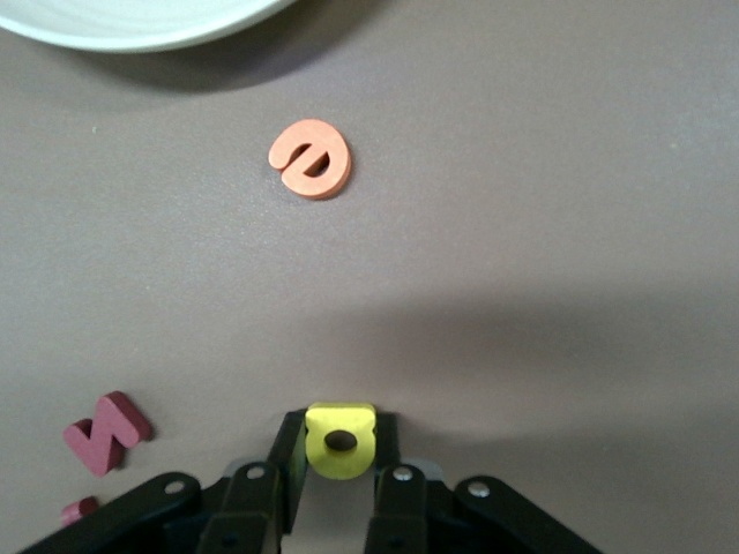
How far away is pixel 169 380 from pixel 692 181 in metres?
0.196

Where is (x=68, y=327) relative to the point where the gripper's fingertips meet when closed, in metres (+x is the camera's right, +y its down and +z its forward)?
(-0.104, -0.041, 0.003)

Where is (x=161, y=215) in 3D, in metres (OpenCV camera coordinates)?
(-0.077, -0.023, 0.163)

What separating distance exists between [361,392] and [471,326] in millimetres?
45

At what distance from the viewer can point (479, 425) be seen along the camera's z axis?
0.156m

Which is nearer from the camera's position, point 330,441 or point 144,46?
point 144,46

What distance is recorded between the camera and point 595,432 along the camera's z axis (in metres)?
0.152

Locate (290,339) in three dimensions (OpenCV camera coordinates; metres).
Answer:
(-0.029, 0.022, 0.160)

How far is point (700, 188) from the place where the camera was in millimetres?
147

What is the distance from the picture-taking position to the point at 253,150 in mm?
159

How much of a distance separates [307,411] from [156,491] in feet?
0.177

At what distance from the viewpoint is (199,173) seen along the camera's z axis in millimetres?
161

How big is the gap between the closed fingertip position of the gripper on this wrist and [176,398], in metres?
0.064

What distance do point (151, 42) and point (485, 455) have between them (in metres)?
0.170

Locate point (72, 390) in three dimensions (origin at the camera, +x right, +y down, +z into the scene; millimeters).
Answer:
(-114, 42, 168)

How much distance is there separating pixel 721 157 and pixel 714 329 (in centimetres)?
5.7

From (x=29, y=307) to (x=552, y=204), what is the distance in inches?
7.70

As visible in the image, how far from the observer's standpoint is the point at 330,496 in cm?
16.1

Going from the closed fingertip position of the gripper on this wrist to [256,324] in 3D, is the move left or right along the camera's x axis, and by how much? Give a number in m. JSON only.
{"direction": "left", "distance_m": 0.031}

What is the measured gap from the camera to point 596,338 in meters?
0.152

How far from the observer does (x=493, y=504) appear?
10.4cm

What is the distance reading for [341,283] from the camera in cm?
15.8

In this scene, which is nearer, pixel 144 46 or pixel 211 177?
pixel 144 46

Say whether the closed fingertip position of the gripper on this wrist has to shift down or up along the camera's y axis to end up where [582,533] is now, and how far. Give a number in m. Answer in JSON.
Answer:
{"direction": "down", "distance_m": 0.029}
